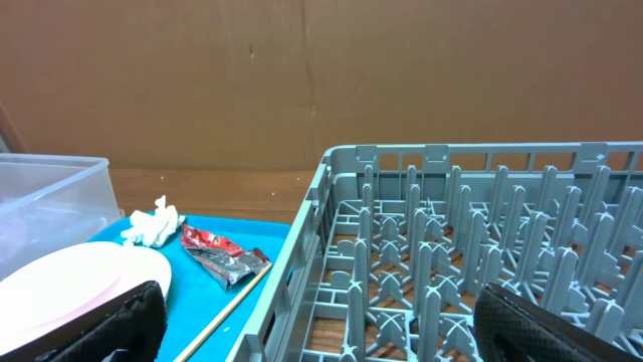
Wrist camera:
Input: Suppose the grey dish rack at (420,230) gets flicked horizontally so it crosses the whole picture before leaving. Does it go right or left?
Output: left
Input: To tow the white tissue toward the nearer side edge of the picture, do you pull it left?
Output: yes
